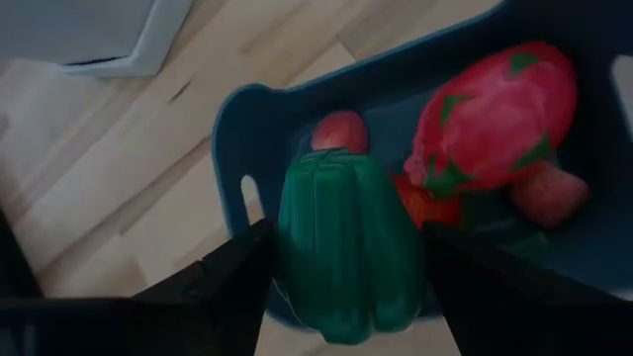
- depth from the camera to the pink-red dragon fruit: 11.3 cm
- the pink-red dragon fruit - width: 4.6 cm
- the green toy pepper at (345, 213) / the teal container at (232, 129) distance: 8.0 cm
